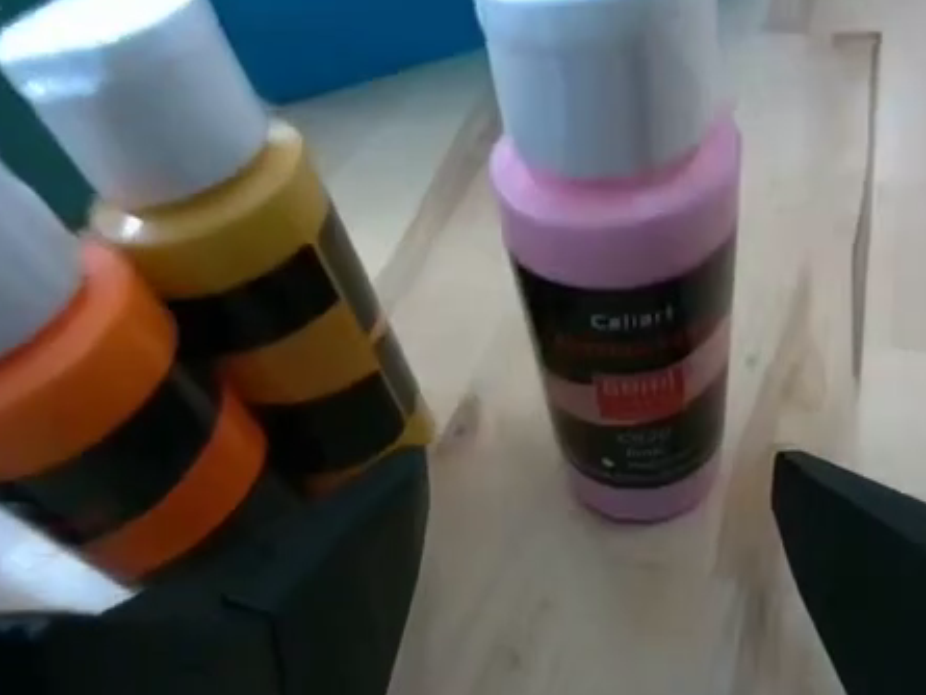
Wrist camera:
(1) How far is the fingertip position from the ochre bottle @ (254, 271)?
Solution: 2.5 inches.
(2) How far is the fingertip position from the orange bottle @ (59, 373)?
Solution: 3.0 inches.
